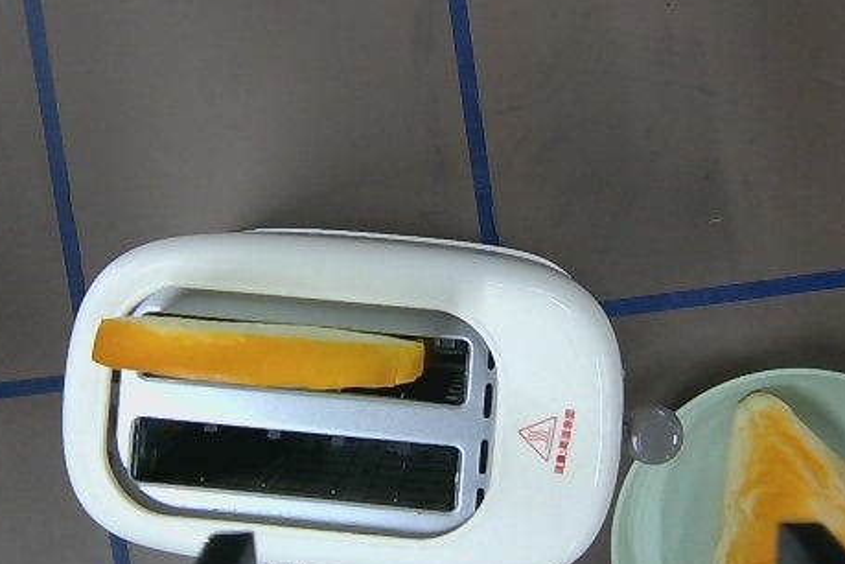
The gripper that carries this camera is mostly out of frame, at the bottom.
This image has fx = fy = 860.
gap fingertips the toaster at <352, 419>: 0.182 m
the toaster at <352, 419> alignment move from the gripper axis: left by 0.050 m, down by 0.033 m
